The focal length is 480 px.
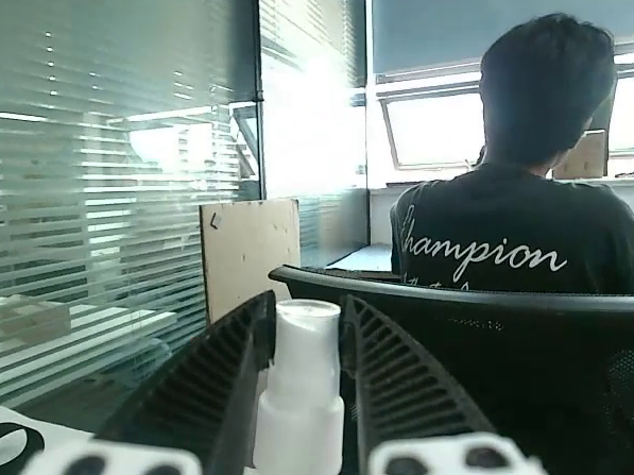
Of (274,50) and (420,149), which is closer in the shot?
(274,50)

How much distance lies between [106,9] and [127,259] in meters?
0.526

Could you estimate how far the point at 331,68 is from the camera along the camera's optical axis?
1.947 meters

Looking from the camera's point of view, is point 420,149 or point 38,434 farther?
point 420,149

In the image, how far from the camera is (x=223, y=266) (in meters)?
1.119

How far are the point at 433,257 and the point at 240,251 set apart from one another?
21.39 inches

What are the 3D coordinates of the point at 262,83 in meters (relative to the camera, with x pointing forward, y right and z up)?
(1.495, -0.168, 0.478)

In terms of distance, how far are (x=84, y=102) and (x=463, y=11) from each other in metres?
1.919

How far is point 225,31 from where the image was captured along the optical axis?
4.451 ft

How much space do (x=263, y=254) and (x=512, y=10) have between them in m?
1.740

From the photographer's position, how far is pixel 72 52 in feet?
3.033

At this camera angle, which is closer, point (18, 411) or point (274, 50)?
point (18, 411)

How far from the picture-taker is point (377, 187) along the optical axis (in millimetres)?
2422

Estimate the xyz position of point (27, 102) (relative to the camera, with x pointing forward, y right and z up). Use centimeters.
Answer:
(84.1, -51.2, 23.8)

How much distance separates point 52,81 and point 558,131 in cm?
88.0

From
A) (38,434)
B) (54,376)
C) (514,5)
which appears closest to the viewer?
(38,434)

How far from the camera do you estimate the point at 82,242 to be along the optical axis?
36.66 inches

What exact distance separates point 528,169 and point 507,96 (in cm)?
12.1

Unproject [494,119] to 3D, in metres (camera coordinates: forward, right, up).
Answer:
(0.795, 0.288, 0.192)

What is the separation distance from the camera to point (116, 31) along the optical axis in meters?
1.018

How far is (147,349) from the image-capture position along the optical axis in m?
1.062

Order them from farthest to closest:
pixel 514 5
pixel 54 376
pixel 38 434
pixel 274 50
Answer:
pixel 514 5 > pixel 274 50 > pixel 54 376 > pixel 38 434

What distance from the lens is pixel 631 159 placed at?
198.0 centimetres
